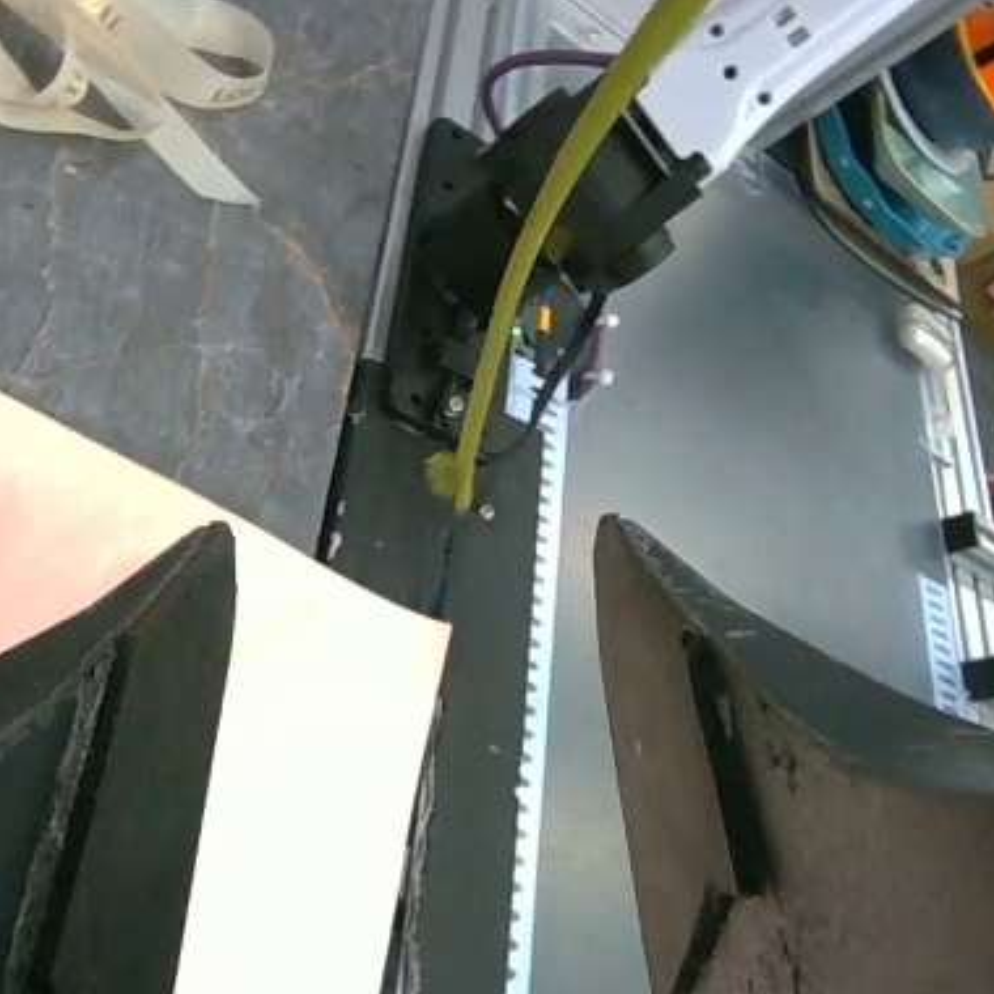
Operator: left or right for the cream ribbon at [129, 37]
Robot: left
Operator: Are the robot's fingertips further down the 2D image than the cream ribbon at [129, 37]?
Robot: yes
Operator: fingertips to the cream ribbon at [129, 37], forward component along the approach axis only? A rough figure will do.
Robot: 36 cm
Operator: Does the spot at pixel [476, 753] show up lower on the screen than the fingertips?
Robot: yes
